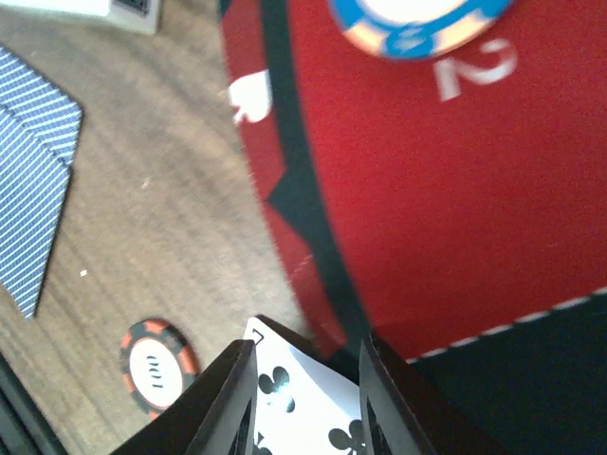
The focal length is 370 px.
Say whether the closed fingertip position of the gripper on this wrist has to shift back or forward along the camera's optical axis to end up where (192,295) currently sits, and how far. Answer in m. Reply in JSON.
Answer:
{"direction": "forward", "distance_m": 0.032}

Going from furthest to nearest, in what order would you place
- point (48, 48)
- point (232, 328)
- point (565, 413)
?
1. point (48, 48)
2. point (232, 328)
3. point (565, 413)

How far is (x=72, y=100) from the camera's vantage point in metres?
0.145

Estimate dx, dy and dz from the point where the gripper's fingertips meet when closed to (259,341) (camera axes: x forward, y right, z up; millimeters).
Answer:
(18, -15, -1)

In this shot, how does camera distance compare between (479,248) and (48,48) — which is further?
(48,48)

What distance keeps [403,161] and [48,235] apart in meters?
0.155

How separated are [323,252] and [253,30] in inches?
2.51

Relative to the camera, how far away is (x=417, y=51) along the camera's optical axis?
2.88 inches

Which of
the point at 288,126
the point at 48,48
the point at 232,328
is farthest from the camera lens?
the point at 48,48

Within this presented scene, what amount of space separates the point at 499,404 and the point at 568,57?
0.074 m

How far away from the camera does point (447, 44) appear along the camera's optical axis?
0.071 metres

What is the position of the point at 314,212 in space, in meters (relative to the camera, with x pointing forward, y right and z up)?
(0.099, 0.003, 0.004)

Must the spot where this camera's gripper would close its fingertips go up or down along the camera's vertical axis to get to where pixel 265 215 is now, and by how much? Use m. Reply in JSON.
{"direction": "up", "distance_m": 0.038}

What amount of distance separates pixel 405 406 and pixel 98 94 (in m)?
0.145

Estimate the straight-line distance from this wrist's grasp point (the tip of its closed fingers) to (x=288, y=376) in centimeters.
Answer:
1.8

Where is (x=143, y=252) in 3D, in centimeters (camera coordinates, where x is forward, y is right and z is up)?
(13.6, -5.8, -0.9)

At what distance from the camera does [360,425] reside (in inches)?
3.86

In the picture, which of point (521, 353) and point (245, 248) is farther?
point (245, 248)

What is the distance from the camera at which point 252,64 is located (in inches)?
4.03

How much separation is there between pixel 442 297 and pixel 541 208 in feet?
0.092

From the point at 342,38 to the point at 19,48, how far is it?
0.151 meters

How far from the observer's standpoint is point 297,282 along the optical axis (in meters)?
0.104

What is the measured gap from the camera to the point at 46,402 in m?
0.184

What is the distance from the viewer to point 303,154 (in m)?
0.098

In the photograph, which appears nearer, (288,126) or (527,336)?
(527,336)

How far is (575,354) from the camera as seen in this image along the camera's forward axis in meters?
0.075

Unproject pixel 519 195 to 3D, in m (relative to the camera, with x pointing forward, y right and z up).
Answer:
(0.076, 0.045, 0.007)
